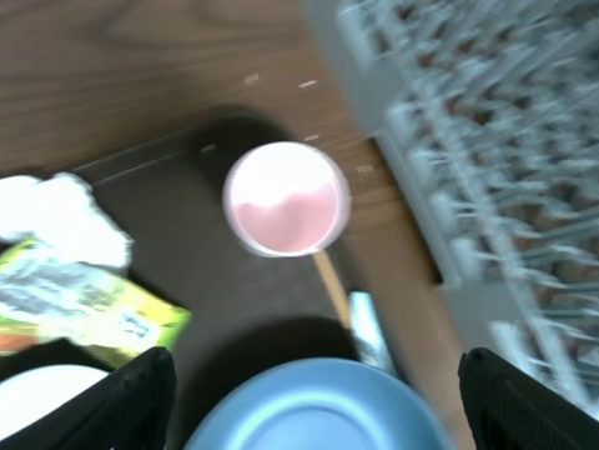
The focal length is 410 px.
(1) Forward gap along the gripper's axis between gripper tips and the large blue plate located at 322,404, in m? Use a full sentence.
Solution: The forward offset of the large blue plate located at 322,404 from the gripper's fingertips along the approach axis is 0.152 m.
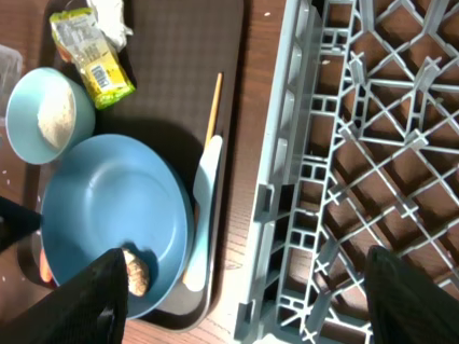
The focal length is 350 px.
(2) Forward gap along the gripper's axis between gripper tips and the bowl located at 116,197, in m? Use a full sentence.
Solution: The forward offset of the bowl located at 116,197 from the gripper's fingertips along the approach axis is 0.295 m.
